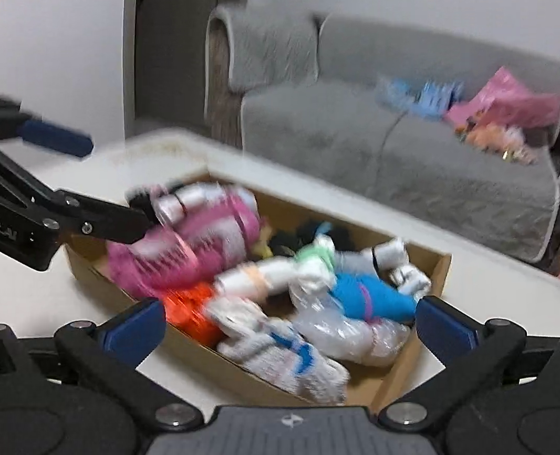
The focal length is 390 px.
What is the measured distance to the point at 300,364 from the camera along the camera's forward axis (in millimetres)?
248

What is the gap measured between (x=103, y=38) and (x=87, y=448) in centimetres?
177.6

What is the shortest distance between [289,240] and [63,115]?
1474mm

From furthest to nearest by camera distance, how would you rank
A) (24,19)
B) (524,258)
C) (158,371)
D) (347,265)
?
(24,19)
(524,258)
(347,265)
(158,371)

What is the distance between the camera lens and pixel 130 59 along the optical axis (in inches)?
62.29

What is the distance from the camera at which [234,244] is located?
345 millimetres

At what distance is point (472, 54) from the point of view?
137.2cm

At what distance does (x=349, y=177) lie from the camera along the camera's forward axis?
127.2cm

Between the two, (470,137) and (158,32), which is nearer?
(470,137)

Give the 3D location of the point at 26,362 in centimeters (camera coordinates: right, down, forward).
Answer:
(-5.3, 2.9, 6.5)

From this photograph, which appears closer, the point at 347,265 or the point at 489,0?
the point at 347,265

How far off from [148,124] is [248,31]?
1424mm

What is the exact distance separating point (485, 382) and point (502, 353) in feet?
0.037

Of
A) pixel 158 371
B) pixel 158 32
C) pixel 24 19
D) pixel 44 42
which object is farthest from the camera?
pixel 158 32

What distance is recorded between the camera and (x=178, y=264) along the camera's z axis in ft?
1.039

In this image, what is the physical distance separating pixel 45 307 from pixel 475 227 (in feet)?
3.580

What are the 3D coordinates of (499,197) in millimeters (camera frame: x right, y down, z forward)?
(619, -78, 979)

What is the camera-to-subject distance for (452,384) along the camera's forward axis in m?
0.066

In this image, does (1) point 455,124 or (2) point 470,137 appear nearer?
(2) point 470,137

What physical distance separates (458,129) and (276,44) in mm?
818

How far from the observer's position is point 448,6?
144.0cm

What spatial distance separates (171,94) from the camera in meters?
2.480

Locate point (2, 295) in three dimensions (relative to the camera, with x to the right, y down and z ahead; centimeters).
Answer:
(-29.4, 7.5, 33.4)
